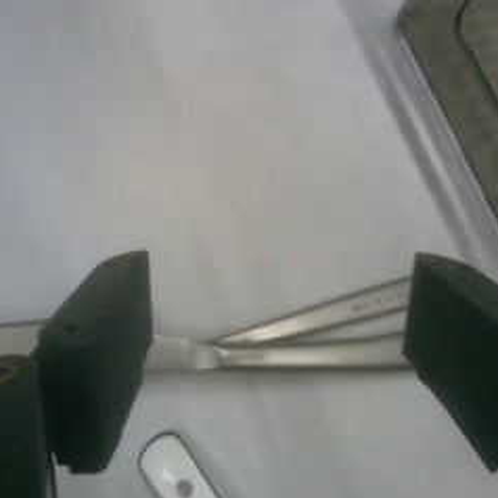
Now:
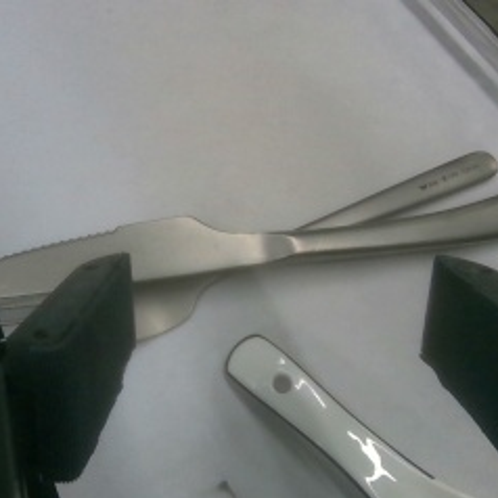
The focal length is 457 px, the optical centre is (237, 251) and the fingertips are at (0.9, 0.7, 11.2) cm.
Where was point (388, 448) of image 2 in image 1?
out of view
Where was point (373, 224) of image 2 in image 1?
[299, 343]
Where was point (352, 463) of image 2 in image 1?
out of view
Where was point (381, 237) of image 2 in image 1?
[304, 357]
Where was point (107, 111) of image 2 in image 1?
[71, 173]
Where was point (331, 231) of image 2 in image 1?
[257, 345]
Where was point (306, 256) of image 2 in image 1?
[232, 368]
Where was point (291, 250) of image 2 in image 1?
[218, 361]
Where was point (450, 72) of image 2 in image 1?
[412, 183]
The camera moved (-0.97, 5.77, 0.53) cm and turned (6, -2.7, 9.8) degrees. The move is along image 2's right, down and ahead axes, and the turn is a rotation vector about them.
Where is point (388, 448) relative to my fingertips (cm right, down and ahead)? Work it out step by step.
Same point in image 1: out of view, so can't triangulate
Depth by eye ≈ 13.6 cm
Right of the camera = (x - centre x) · depth / focal length = (388 - 237) · 13.6 / 457 = 4.5 cm
Down from the camera = (y - centre y) · depth / focal length = (448 - 251) · 13.6 / 457 = 5.9 cm
Offset = (right, down, depth) - fingertips = (4.5, 5.9, 13.6) - (0.9, 0.7, 11.2) = (3.6, 5.2, 2.4) cm
Would the fingertips close on that exact spot? no
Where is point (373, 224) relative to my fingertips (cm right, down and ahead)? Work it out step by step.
Same point in image 1: (299, 343)
Lens distortion: small
With the camera's turn undone = (299, 343) rotated by (-6, 2.7, -9.8) degrees = (342, 380)
Disparity in y = 380 - 224 = 156 px
Pixels from centre = 380 - 251 = 129 px
Depth = (focal length · move down - pixels from centre · move ahead) / disparity = (457 · 5.77 - 129 · 0.53) / 156 = (2636.89 - 68.37) / 156 = 2568.52 / 156 = 16.5 cm
Right of the camera = (x - centre x) · depth / focal length = (373 - 237) · 16.5 / 457 = 4.9 cm
Down from the camera = (y - centre y) · depth / focal length = (224 - 251) · 16.5 / 457 = -1.0 cm
Offset = (right, down, depth) - fingertips = (4.9, -1.0, 16.5) - (0.9, 0.7, 11.2) = (4.0, -1.7, 5.3) cm
Would the fingertips close on that exact spot? no
